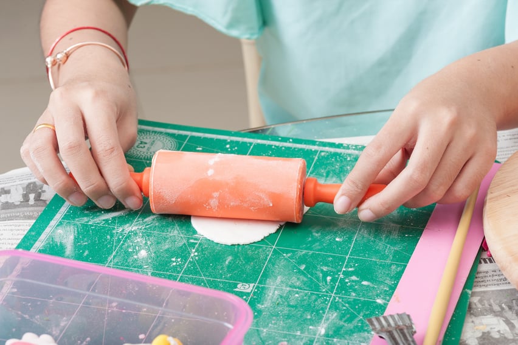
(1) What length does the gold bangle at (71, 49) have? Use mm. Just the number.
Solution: 56
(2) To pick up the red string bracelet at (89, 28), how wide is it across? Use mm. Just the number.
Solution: 51
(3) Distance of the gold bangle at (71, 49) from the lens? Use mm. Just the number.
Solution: 686
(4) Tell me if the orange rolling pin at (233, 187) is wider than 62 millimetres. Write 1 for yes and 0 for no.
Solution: 0
